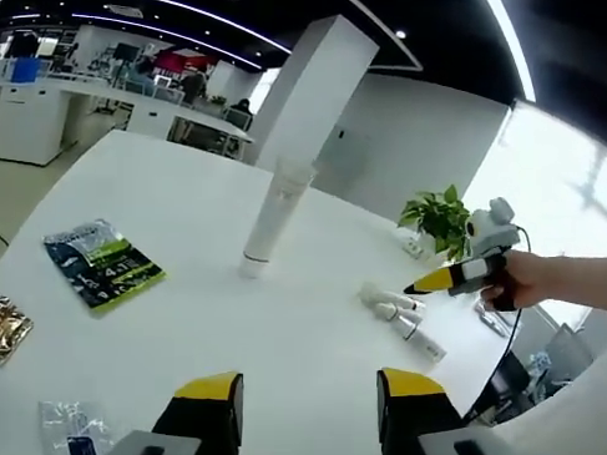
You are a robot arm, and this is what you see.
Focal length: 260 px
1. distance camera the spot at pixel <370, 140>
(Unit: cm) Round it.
approx. 337 centimeters
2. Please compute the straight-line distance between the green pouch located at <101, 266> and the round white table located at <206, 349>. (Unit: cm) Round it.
approx. 17 centimeters
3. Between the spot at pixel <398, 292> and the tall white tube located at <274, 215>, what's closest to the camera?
the tall white tube located at <274, 215>
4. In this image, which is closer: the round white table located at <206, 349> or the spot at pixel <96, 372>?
the spot at pixel <96, 372>
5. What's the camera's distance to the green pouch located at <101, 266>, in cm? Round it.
approx. 25 centimeters
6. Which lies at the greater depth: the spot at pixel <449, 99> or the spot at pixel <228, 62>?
the spot at pixel <228, 62>
